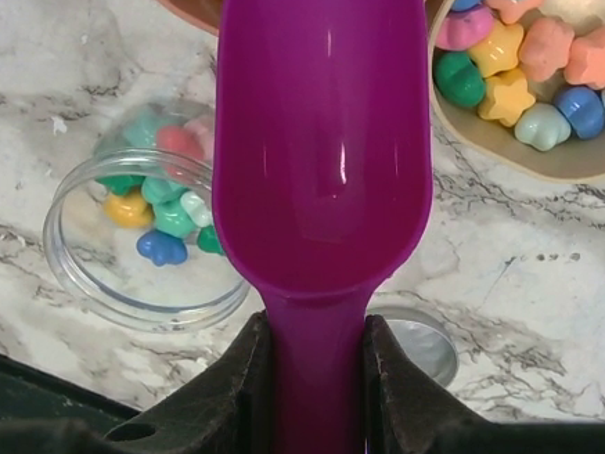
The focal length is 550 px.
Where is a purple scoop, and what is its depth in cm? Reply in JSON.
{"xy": [324, 126], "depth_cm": 16.3}
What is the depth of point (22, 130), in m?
0.246
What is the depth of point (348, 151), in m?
0.163
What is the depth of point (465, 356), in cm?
34.6
